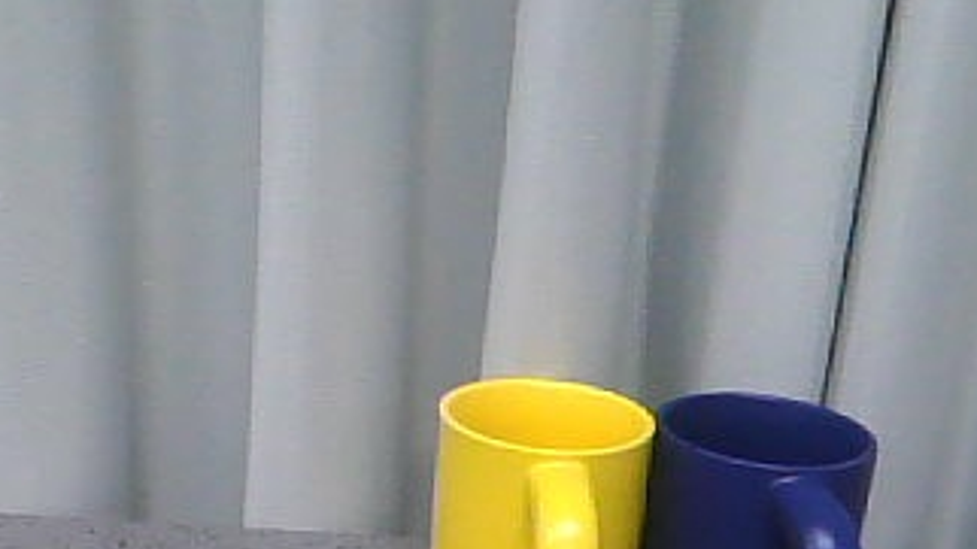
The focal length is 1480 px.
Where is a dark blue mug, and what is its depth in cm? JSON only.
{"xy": [757, 480], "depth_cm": 57.1}
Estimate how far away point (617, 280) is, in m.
0.65
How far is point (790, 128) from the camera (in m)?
0.61
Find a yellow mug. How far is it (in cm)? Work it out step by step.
Position in the image: (541, 459)
Edge pixels: (436, 510), (638, 525)
Size in the image = sqrt((638 - 436)^2 + (525 - 510)^2) = 203 px
Actual size ≈ 8.3 cm
Distance from the camera = focal length * actual size / size in the image = 1480 * 8.3 / 203 = 60.5 cm
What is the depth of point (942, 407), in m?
0.67
